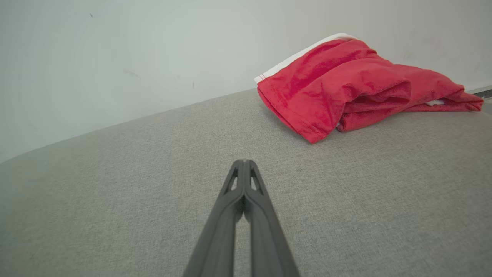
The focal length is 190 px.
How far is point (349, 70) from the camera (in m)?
0.21
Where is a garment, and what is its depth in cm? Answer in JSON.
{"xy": [345, 88], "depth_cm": 20.1}
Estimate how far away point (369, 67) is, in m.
0.21
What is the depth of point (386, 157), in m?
0.20
